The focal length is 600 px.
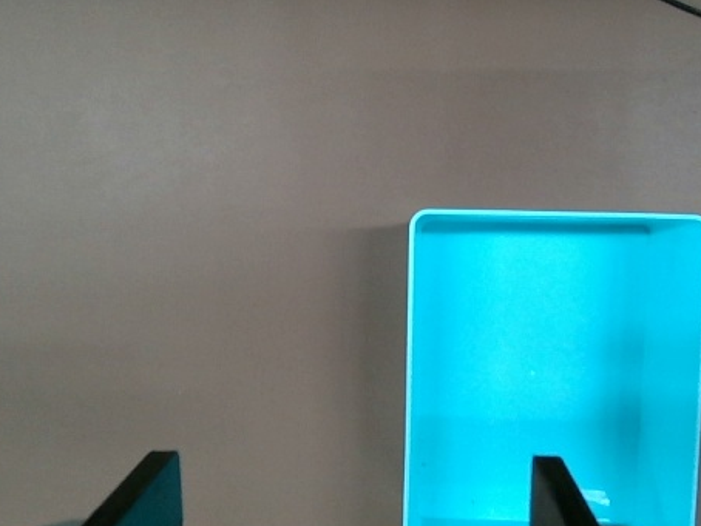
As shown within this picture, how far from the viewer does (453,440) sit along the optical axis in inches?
23.15

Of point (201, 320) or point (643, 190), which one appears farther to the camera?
point (201, 320)

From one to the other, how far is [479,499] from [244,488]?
23.5cm

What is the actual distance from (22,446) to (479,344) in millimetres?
474

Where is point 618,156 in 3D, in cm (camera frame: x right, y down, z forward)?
(25.6, -10.2, 54.9)

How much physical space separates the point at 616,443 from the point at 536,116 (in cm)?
32.9

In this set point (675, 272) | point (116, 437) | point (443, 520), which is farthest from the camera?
point (116, 437)

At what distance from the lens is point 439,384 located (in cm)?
58.5

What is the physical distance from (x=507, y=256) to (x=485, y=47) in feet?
0.66

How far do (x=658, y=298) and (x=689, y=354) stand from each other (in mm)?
63

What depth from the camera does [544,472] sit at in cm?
13.5

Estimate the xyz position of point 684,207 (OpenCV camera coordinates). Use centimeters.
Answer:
(32.1, -5.3, 54.6)

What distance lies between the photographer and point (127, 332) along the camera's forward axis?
0.61m

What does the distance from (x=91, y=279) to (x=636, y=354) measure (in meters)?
0.54

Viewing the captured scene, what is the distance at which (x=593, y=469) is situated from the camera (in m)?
0.57

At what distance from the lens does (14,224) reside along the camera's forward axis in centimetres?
61.8

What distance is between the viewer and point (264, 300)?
1.960ft

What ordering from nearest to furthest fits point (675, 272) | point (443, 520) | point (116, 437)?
point (675, 272) → point (443, 520) → point (116, 437)

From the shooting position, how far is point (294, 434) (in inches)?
23.82

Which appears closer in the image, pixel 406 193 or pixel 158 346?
pixel 406 193

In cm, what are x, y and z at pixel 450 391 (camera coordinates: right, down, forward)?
(9.9, 12.6, 58.5)

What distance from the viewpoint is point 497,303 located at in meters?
0.57

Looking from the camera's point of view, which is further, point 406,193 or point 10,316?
point 10,316
